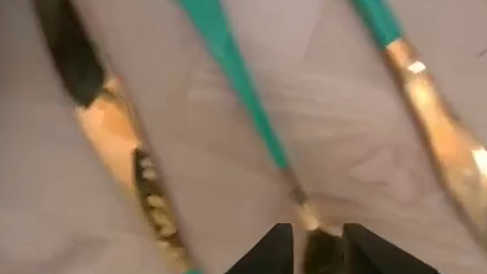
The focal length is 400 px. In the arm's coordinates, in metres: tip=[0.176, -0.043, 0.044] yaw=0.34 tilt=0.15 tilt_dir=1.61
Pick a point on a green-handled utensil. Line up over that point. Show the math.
Green-handled utensil: pixel (471, 179)
Spot straight below the gripper: (297, 190)
Error right in the picture ≈ 0.073 m
Error up in the picture ≈ 0.003 m
Picture right, in the arm's axes = (cos(yaw), sin(yaw)) = (cos(0.34), sin(0.34)) = (0.943, 0.333)
Picture up, in the arm's axes = (-sin(yaw), cos(yaw)) = (-0.333, 0.943)
Move = error right · picture right + error up · picture up = 0.073 · (0.943, 0.333) + 0.003 · (-0.333, 0.943) = (0.068, 0.027) m
Goal = tip + move = (0.176, -0.043) + (0.068, 0.027) = (0.244, -0.016) m
Length of the move = √(0.068² + 0.027²) = 0.073 m
Lined up to begin with (within 0.02 m)? 0.073 ≥ 0.02, so no
